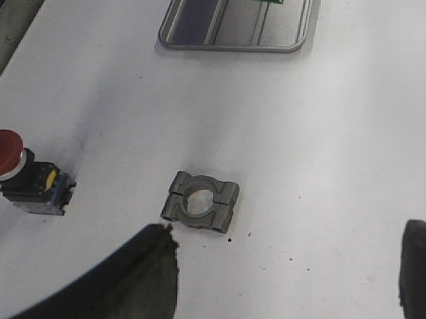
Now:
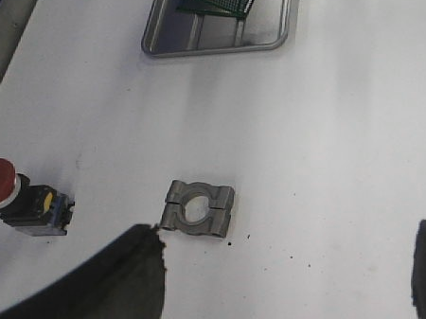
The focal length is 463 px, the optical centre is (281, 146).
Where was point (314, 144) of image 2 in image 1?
[323, 150]
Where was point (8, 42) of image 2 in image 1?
[23, 17]
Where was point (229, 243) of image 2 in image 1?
[229, 239]
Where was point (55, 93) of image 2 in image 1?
[66, 73]
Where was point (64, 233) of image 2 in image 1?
[62, 213]
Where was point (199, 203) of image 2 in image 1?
[202, 197]
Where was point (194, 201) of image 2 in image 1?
[198, 193]
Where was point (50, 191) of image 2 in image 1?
[54, 169]
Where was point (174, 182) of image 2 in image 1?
[179, 173]
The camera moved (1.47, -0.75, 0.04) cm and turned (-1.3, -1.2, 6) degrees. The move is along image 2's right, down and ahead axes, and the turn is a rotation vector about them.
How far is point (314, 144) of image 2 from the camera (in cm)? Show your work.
Match in image 1: (323, 150)
Lens distortion: small
With the camera's turn undone = (323, 150) rotated by (1.3, 1.2, -6) degrees = (332, 135)
Disparity in x = 332 - 314 = 18 px
Pixels from centre = 332 - 281 = 51 px
Depth = (focal length * move right - pixels from centre * move ahead) / disparity = (463 * 1.47 - 51 * 0.04) / 18 = (680.61 - 2.04) / 18 = 678.57 / 18 = 37.7 cm
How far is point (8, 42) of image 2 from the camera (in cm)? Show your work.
Match in image 1: (23, 17)
Lens distortion: small
With the camera's turn undone = (23, 17) rotated by (1.3, 1.2, -6) degrees = (22, 34)
Disparity in x = 22 - 8 = 14 px
Pixels from centre = 22 - 281 = -259 px
Depth = (focal length * move right - pixels from centre * move ahead) / disparity = (463 * 1.47 - (-259) * 0.04) / 14 = (680.61 - (-10.36)) / 14 = 690.97 / 14 = 49.4 cm
